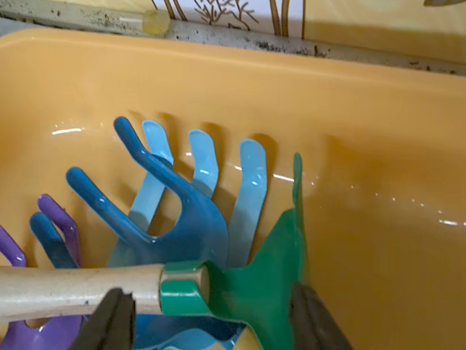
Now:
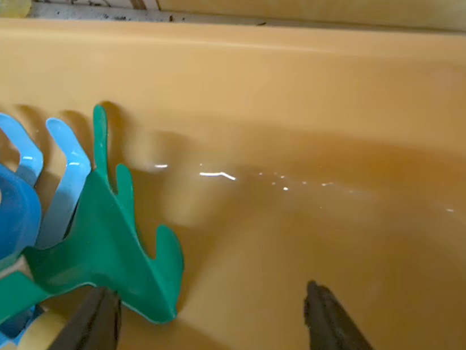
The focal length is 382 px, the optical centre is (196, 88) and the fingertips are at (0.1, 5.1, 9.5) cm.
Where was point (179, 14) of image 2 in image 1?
[323, 45]
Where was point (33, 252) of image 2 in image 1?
[213, 270]
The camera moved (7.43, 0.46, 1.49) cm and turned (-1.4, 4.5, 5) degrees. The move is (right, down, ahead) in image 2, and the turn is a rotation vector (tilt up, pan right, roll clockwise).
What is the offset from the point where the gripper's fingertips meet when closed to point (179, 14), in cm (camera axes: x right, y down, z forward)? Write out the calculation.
Match in image 1: (323, 45)
Lens distortion: small
With the camera's turn undone = (323, 45) rotated by (1.4, -4.5, -5) degrees = (286, 27)
Shift in x = 286 - 179 = 107 px
Pixels from centre = 286 - 196 = 90 px
Depth = (focal length × move right - pixels from centre × move ahead) / shift = (382 × 7.43 - 90 × 1.49) / 107 = (2838.26 - 134.1) / 107 = 2704.16 / 107 = 25.3 cm
Right of the camera ≈ -1.2 cm
Down from the camera ≈ -4.6 cm
From the fingertips = (right, down, depth) - fingertips = (-1.2, -4.6, 25.3) - (0.1, 5.1, 9.5) = (-1.3, -9.7, 15.8) cm
Is that point where the fingertips would close? no
